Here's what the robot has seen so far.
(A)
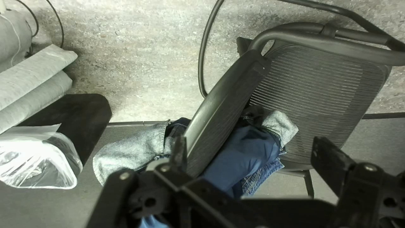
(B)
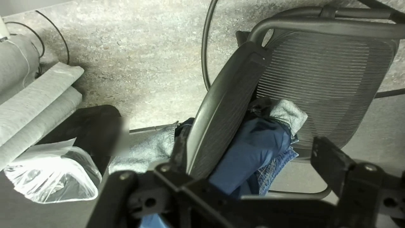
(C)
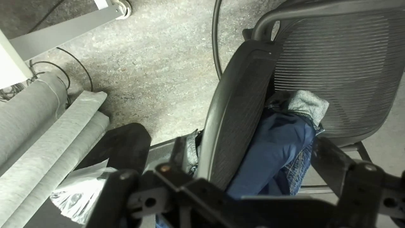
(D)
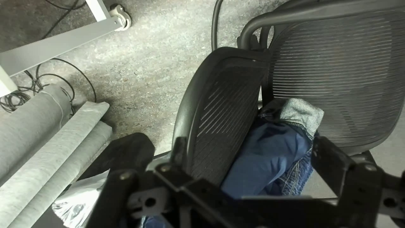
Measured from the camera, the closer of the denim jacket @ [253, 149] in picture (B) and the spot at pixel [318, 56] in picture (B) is the denim jacket @ [253, 149] in picture (B).
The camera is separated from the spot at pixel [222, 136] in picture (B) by 1.3 ft.
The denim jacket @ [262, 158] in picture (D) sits 1.4 ft from the camera.
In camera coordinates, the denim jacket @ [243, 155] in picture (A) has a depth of 1.5 ft.
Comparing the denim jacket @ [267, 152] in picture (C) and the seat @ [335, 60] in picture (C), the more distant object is the seat.
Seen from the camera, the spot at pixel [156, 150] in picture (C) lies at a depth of 5.5 ft.
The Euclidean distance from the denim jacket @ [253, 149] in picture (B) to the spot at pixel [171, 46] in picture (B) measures 3.1 ft.
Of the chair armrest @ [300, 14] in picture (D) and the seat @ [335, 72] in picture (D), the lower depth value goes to the chair armrest.
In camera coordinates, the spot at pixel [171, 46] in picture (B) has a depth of 4.2 ft.
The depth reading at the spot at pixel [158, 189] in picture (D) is 0.4 ft.
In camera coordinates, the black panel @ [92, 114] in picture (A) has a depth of 4.3 ft.
